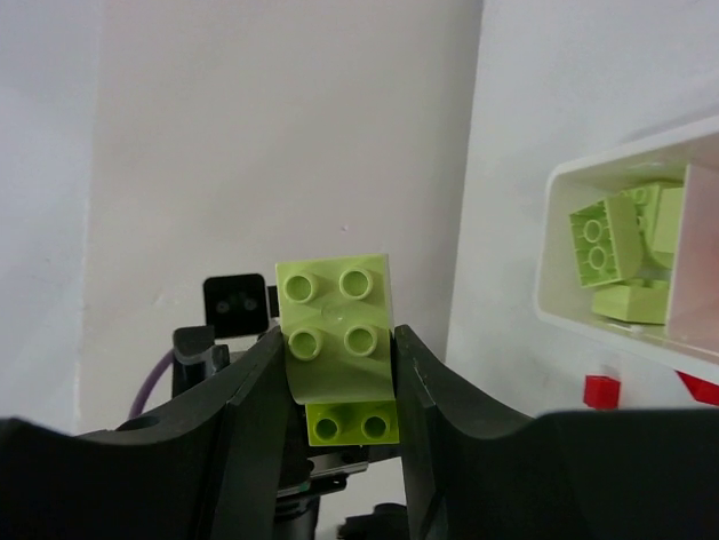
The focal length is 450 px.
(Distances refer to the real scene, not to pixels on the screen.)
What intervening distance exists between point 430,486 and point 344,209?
0.644 metres

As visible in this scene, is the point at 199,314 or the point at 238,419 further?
the point at 199,314

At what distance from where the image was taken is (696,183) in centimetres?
20.1

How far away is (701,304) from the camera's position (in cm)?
20.4

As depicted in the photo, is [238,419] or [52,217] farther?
[52,217]

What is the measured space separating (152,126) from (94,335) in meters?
0.319

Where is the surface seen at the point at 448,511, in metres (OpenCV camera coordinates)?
(0.013, 0.034, 0.063)

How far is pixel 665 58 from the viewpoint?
276 mm

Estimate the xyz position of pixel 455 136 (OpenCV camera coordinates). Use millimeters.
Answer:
(151, -209, 711)

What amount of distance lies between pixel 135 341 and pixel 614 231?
2.132 feet

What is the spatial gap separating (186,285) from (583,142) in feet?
1.818

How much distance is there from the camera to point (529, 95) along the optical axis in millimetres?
462

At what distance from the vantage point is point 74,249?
0.667 meters

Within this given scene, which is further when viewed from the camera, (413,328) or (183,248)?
(413,328)

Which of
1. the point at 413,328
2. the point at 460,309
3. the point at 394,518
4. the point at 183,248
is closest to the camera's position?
the point at 394,518

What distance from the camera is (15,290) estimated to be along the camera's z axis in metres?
0.662

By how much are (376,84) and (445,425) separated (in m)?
0.695

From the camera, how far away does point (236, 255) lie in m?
0.683

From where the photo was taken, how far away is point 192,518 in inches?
2.45

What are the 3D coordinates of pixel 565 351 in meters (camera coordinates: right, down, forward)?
(0.165, 0.065, 0.359)

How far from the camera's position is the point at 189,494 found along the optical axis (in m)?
0.057

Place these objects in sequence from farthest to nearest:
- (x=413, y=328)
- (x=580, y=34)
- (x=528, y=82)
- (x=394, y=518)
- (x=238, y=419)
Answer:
(x=413, y=328) > (x=528, y=82) > (x=394, y=518) > (x=580, y=34) > (x=238, y=419)

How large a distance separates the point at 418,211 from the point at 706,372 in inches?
22.42
